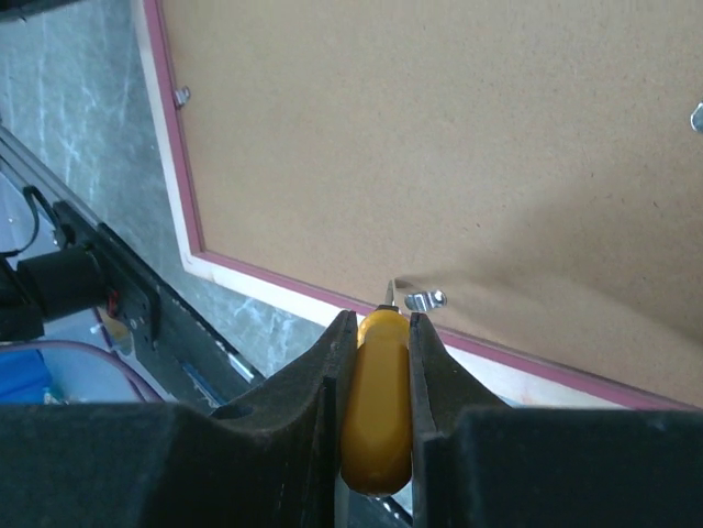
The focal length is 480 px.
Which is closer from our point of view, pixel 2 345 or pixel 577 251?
pixel 577 251

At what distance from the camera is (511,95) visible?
166mm

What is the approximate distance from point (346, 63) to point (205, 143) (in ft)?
0.430

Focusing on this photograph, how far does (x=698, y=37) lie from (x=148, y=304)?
1.435ft

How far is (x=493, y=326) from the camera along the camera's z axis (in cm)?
20.2

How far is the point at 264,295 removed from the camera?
0.305 meters

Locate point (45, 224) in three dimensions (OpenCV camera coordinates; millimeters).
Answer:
(-343, -44, 576)

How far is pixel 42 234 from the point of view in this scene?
59.7 centimetres

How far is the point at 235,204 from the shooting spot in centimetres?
30.6

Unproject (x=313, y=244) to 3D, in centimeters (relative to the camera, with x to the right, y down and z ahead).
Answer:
(-2.0, -1.1, 26.8)

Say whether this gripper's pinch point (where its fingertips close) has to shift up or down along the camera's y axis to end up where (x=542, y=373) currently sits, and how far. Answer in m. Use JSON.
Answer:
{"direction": "down", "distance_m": 0.025}

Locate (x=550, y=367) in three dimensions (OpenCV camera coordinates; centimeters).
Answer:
(7.9, 4.1, 18.2)

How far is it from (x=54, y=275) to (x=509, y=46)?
449mm

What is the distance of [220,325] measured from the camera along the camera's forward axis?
0.385 meters

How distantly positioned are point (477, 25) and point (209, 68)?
0.565 feet

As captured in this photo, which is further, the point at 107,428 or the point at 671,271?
the point at 671,271

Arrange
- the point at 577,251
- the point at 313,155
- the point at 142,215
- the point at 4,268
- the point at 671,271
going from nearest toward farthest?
the point at 671,271, the point at 577,251, the point at 313,155, the point at 142,215, the point at 4,268

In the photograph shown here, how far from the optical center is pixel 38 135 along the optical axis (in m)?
0.544

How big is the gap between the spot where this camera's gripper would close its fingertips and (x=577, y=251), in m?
0.077

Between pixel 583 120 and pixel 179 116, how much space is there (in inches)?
10.09

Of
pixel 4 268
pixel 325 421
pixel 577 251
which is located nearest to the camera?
pixel 325 421

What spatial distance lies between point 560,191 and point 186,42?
9.31 inches

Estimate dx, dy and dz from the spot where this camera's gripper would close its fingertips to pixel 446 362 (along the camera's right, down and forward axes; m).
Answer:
(0.009, 0.003, -0.051)

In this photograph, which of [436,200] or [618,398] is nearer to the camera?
[618,398]

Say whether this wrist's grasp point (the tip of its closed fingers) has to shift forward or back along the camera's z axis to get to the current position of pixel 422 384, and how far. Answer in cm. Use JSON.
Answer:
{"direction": "back", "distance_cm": 6.3}

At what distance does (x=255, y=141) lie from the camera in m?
0.274

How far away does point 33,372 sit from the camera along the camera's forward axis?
838 mm
